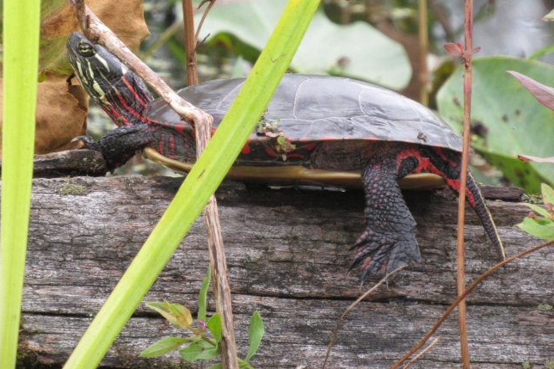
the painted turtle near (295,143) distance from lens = 39.0 centimeters.
